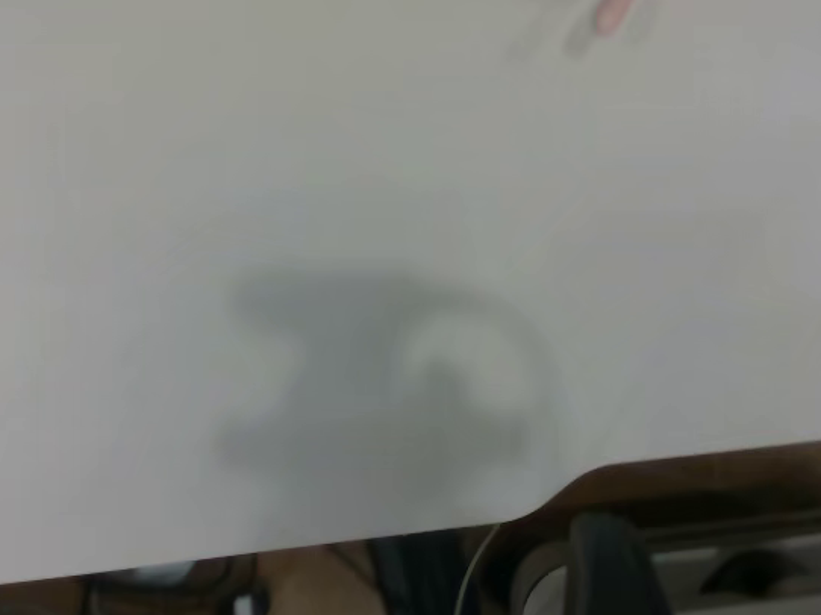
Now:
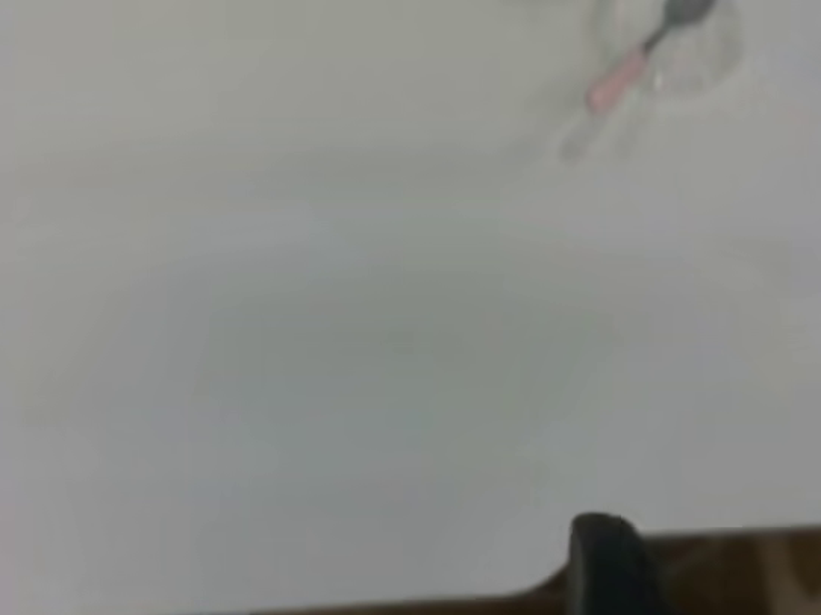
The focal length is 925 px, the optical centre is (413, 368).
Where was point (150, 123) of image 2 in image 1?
[106, 55]
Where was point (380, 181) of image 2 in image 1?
[364, 111]
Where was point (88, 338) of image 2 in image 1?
[91, 310]
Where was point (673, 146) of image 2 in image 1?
[678, 46]
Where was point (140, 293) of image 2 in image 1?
[132, 258]
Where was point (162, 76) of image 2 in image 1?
out of view
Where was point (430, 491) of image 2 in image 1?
[435, 438]
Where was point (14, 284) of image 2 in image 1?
[4, 257]
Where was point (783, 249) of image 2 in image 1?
[785, 165]
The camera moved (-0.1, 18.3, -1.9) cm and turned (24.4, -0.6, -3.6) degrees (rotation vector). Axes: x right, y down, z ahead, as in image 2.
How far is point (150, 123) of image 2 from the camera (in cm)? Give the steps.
Same point in image 1: (106, 55)
Lens distortion: small
Corrected for the turn = (106, 55) rotated by (-24.4, 0.6, 3.6) degrees = (139, 443)
Disparity in y = 443 − 123 = 320 px
Pixels from centre = 443 − 368 = 75 px
Depth = (focal length × move down − pixels from centre × move ahead) ÷ disparity = (925 × 18.3 − 75 × (-1.9)) ÷ 320 = (16927.5 − (-142.5)) ÷ 320 = 17070 ÷ 320 = 53.3 cm
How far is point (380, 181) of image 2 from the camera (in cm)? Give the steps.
Same point in image 1: (364, 111)
Lens distortion: small
Corrected for the turn = (364, 111) rotated by (-24.4, 0.6, 3.6) degrees = (378, 510)
Disparity in y = 510 − 181 = 329 px
Pixels from centre = 510 − 368 = 142 px
Depth = (focal length × move down − pixels from centre × move ahead) ÷ disparity = (925 × 18.3 − 142 × (-1.9)) ÷ 329 = (16927.5 − (-269.8)) ÷ 329 = 17197.3 ÷ 329 = 52.3 cm
